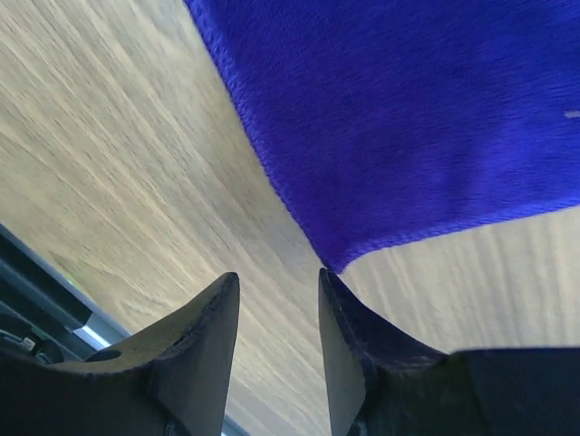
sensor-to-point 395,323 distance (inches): 7.7
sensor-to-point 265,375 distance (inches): 9.2
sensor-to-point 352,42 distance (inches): 4.5
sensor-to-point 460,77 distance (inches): 4.7
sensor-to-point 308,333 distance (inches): 8.0
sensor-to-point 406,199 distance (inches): 5.8
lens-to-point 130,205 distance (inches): 6.2
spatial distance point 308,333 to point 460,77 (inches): 5.4
